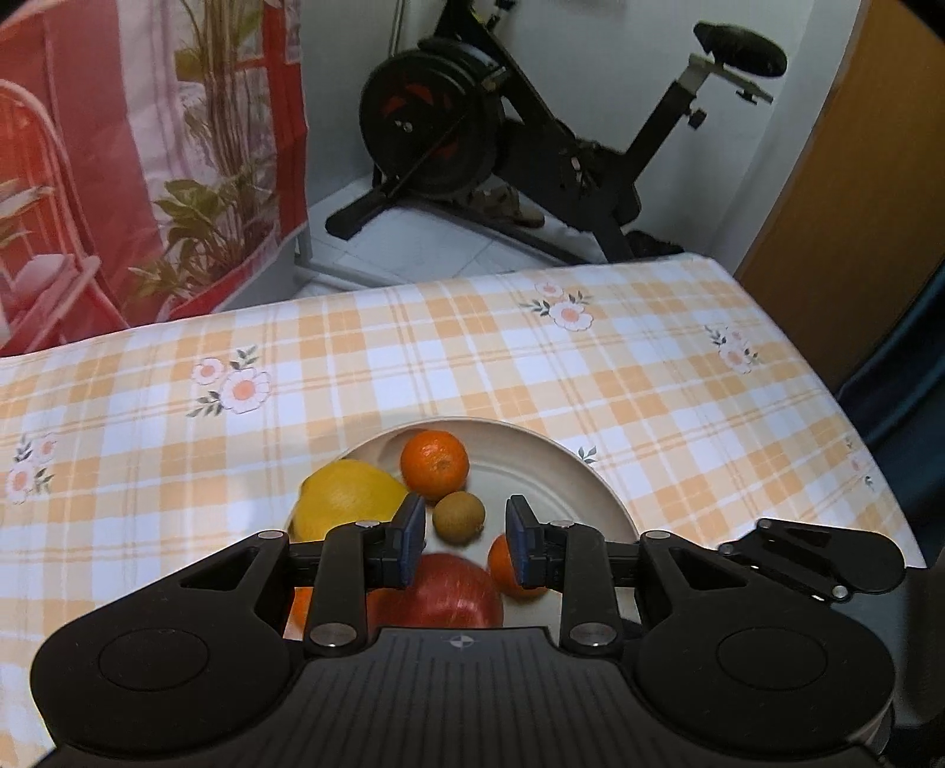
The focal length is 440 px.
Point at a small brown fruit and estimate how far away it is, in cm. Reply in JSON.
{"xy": [458, 517], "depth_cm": 22.5}
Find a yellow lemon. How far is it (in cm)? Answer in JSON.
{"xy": [343, 503], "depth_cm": 19.0}
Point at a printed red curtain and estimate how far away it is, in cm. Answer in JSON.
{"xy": [148, 148], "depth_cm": 41.7}
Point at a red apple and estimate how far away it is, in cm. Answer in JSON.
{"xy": [449, 597], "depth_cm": 16.3}
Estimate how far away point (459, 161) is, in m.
1.099
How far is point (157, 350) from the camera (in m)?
0.296
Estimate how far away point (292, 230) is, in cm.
86.1
